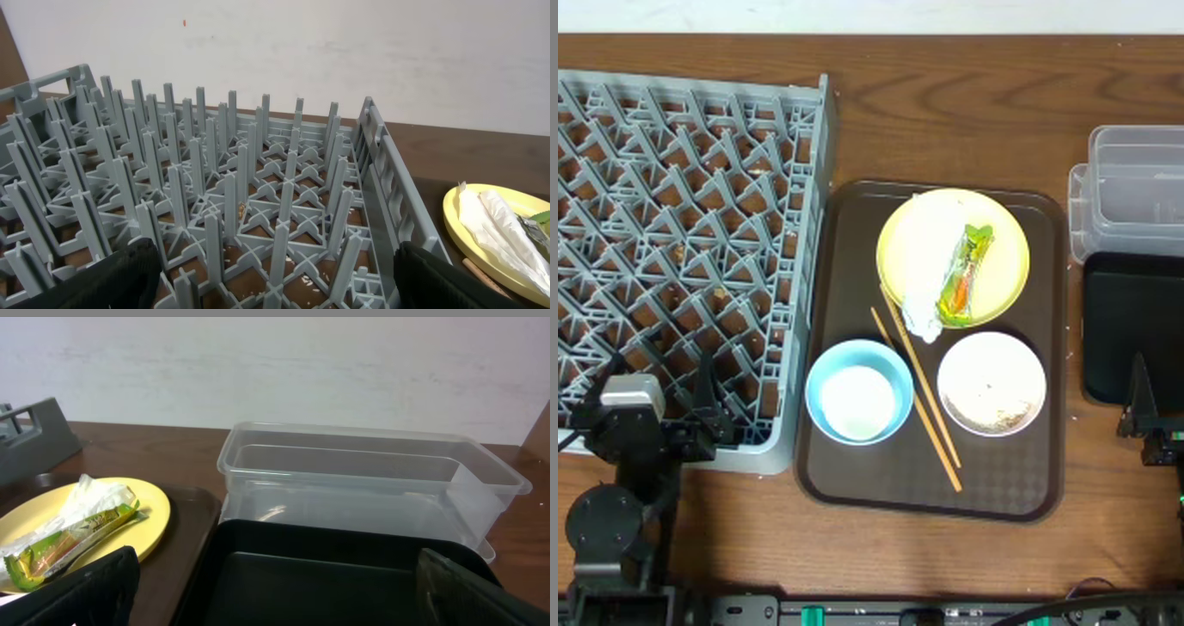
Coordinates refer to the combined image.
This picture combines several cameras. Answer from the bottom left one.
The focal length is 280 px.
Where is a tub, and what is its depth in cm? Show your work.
Pixel: (361, 480)
Edge pixels: (219, 457), (508, 504)
Size in pixels = √((508 − 219)² + (504 − 457)²) = 293 px
Physical size ≈ 30.2 cm
Depth = focal length × physical size / size in pixels = 280 × 30.2 / 293 = 28.9 cm
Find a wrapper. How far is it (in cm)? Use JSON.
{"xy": [69, 535], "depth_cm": 28.5}
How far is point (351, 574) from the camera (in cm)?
29.6
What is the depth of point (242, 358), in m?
0.54
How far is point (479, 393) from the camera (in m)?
0.56
